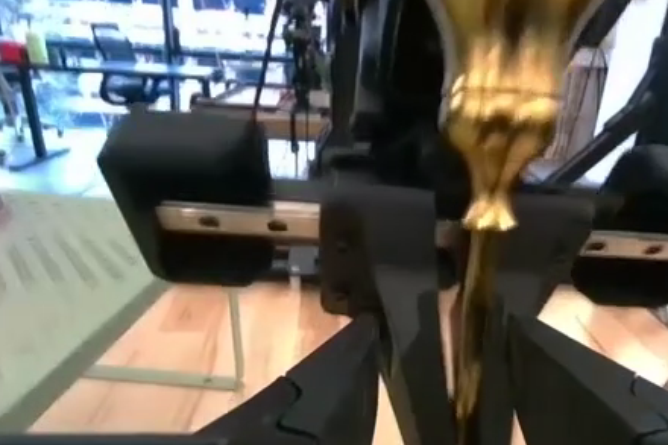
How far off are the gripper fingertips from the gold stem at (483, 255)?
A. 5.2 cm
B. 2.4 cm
B
